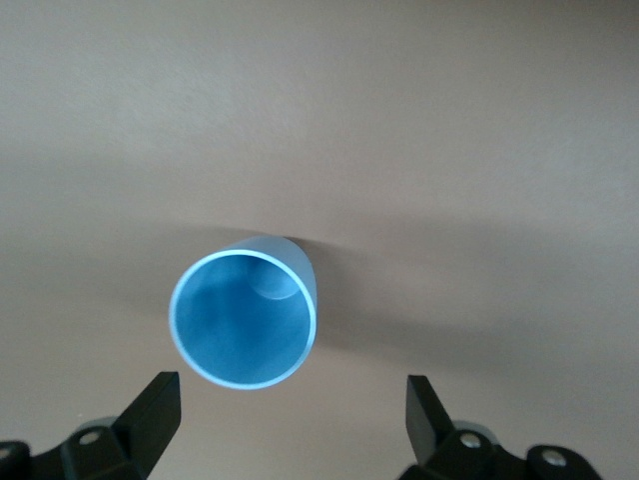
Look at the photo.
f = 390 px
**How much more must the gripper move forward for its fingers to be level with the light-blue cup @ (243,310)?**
That'd be 4.6 in.

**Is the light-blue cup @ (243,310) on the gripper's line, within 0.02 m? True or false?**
false

